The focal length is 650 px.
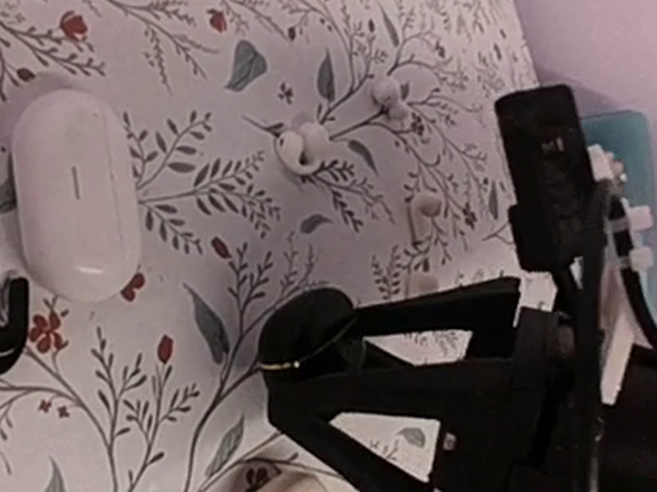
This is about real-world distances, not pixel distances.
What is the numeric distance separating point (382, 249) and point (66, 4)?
7.85 inches

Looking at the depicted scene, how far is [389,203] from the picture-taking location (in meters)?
0.359

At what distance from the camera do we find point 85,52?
0.219 meters

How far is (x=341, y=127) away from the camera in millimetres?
338

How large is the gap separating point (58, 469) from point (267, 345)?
81mm

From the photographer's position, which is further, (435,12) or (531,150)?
(435,12)

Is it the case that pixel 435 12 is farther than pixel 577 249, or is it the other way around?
pixel 435 12

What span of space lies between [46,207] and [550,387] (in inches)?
5.99

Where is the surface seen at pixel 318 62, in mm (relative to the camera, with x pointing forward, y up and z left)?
(334, 96, 5)

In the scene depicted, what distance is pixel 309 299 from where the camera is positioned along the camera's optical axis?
23.7cm

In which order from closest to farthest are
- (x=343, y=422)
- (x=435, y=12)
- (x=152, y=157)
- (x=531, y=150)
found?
(x=531, y=150) < (x=152, y=157) < (x=343, y=422) < (x=435, y=12)

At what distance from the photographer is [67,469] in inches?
7.16

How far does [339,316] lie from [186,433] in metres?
0.071

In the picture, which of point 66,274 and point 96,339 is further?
point 96,339

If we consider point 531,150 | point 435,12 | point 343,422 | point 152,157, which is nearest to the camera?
point 531,150

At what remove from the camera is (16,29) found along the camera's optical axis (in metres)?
0.197

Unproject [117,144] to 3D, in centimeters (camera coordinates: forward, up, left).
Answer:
(19.6, 3.2, 6.6)

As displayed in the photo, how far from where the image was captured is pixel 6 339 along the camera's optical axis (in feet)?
0.544

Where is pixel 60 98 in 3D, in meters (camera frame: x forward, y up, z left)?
(0.185, 0.046, 0.082)

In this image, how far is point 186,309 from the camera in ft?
0.768

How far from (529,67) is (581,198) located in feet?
1.657

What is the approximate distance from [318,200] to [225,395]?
0.110 meters

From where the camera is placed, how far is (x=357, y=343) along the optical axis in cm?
25.2
